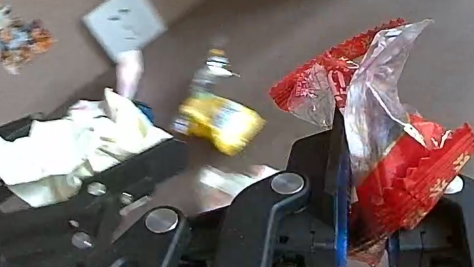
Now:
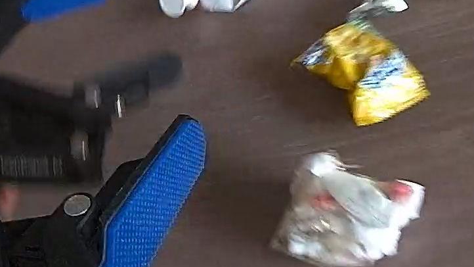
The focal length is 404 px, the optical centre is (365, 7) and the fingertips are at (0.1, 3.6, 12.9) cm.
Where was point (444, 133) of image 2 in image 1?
[285, 139]
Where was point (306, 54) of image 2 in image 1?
[175, 124]
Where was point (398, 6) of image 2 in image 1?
[222, 73]
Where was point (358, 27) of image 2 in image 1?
[200, 96]
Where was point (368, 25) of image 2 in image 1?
[206, 92]
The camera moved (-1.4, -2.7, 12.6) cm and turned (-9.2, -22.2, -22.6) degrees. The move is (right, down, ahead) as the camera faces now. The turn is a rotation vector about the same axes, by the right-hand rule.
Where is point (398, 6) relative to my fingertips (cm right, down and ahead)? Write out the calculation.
Match in image 1: (222, 73)
Lens distortion: small
Without the rotation = (222, 73) rotated by (9.2, 22.2, 22.6) degrees = (380, -20)
Disparity in y = -20 - 6 = -26 px
Pixels from centre = -20 - 7 = -27 px
Depth = (focal length * move down - pixels from centre * move ahead) / disparity = (404 * (-2.7) - (-27) * 12.6) / (-26) = (-1090.8 - (-340.2)) / (-26) = -750.6 / (-26) = 28.9 cm
Right of the camera = (x - centre x) * depth / focal length = (398 - 365) * 28.9 / 404 = 2.4 cm
Down from the camera = (y - centre y) * depth / focal length = (6 - 7) * 28.9 / 404 = -0.1 cm
Offset = (right, down, depth) - fingertips = (2.4, -0.1, 28.9) - (0.1, 3.6, 12.9) = (2.3, -3.7, 16.0) cm
Between the fingers? no
